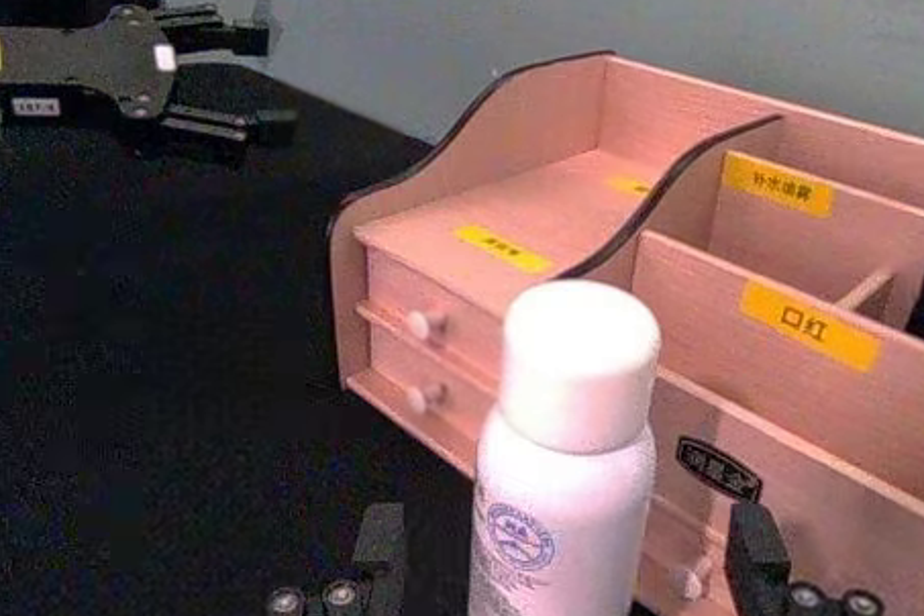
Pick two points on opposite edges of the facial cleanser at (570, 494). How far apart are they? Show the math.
True size ≈ 4.1 cm
Opposite edges: (476, 487), (649, 501)
Size in pixels = sqrt((649 - 476)^2 + (501 - 487)^2) = 174 px
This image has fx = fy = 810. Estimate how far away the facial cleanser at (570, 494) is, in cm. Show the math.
Depth = focal length * true size / size in pixels = 810 * 4.1 / 174 = 19.1 cm
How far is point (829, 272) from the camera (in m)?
0.333
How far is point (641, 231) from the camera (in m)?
0.319
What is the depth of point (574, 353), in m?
0.170
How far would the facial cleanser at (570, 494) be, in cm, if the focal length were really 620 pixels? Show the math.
Depth = focal length * true size / size in pixels = 620 * 4.1 / 174 = 14.6 cm
